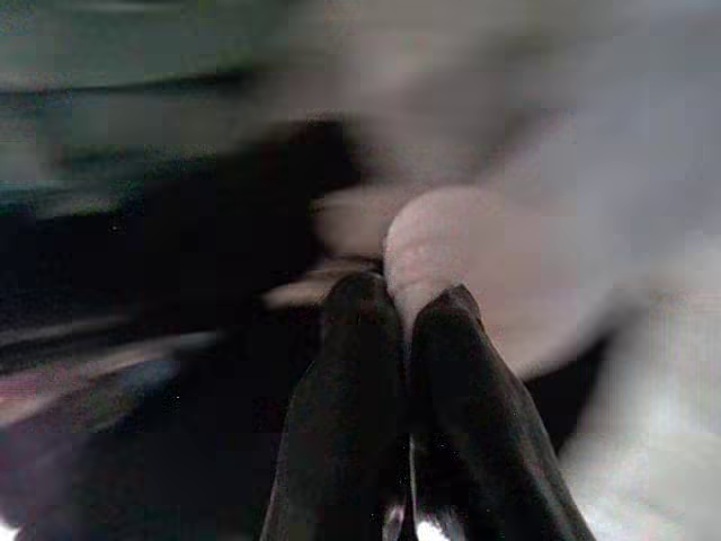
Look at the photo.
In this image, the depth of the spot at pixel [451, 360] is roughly 6.5 centimeters.
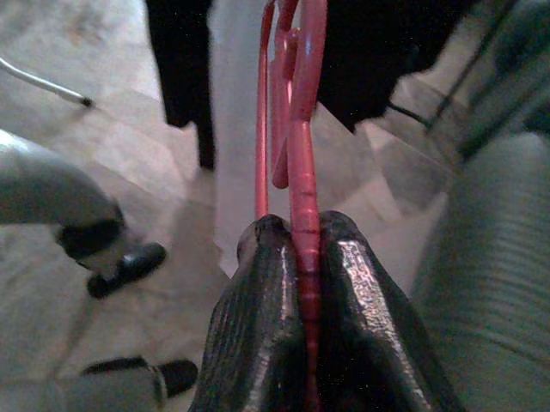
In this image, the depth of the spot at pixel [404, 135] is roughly 99.9 centimeters.
